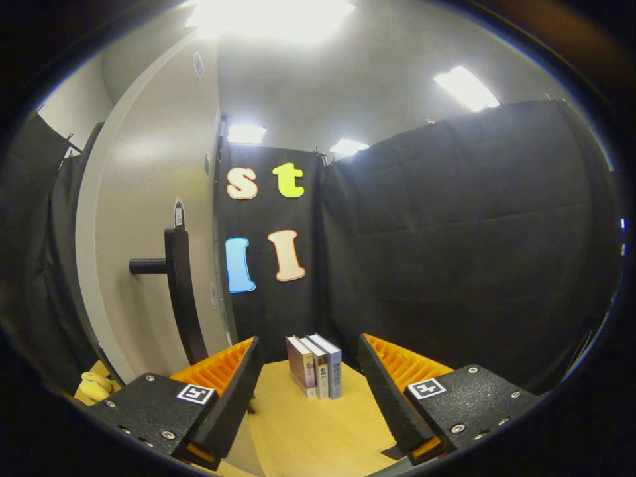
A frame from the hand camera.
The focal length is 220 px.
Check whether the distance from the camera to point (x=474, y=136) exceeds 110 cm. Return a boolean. false
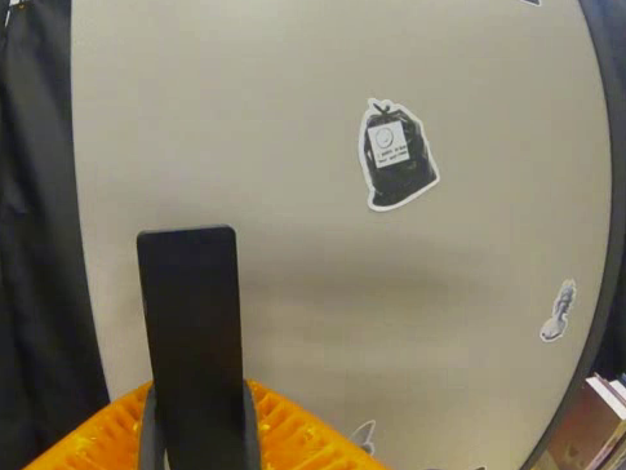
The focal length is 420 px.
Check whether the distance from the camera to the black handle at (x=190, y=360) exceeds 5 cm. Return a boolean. true
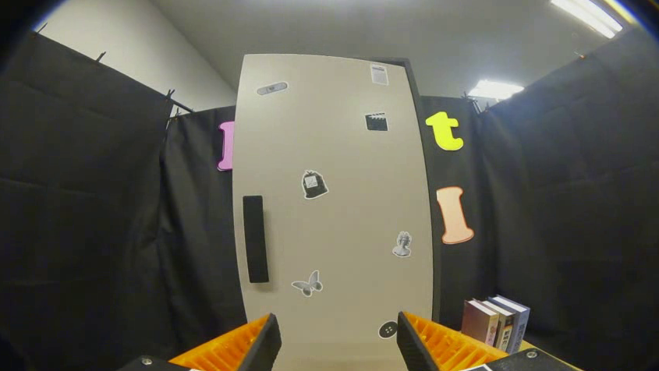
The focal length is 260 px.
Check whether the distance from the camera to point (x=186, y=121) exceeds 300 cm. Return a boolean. false
